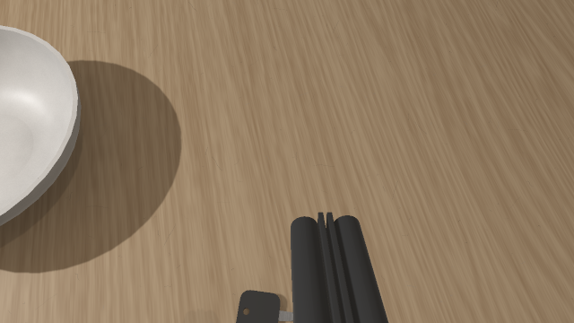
wrist cam up-down from the tool axis to the key ... 4.9 in down
the point at column 108, row 68 distance (gripper tips) ... 10.8 in
gripper approach offset of the key ... 3.2 in
camera range to the point at column 71, row 203 ... 10.1 in
distance, fingertips to the point at column 82, row 152 ... 9.3 in
